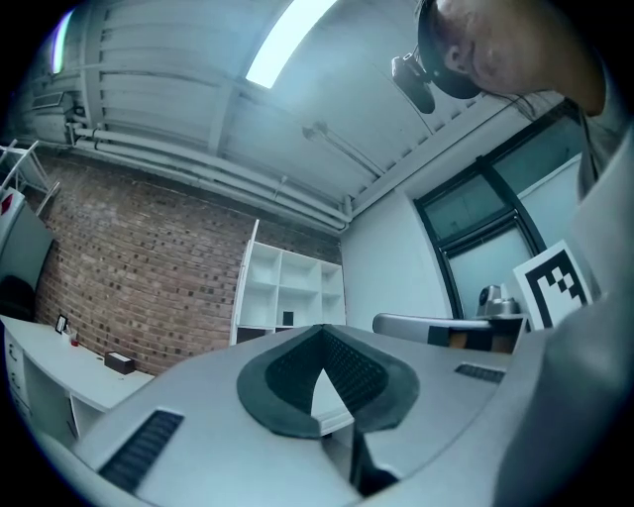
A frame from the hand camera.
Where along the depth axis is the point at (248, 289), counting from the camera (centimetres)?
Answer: Roughly 121.7 cm.
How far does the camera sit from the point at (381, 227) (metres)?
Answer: Roughly 1.706 m.
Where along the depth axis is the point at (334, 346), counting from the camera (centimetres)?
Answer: Roughly 9.1 cm.
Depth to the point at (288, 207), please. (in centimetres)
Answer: Roughly 173.5 cm.
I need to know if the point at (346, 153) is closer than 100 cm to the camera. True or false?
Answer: False.
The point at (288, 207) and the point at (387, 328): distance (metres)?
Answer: Roughly 1.778 m.
